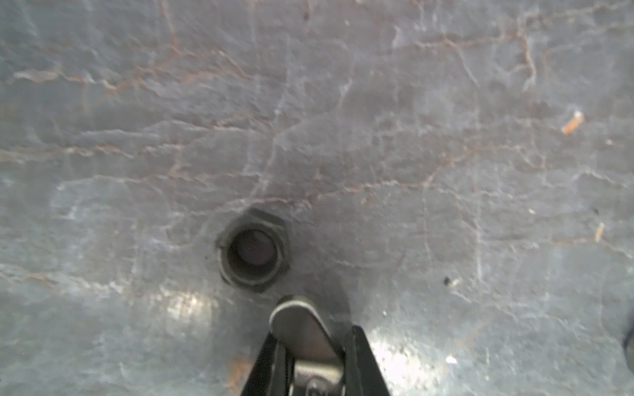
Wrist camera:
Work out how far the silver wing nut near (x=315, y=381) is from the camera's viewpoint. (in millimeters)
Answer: approx. 84 mm
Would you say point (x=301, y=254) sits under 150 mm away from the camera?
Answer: yep
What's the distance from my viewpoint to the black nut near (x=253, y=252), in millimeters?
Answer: approx. 88 mm
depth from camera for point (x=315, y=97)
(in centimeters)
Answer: approx. 8.9 cm
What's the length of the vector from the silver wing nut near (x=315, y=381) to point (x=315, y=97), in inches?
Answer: approx. 3.2 in
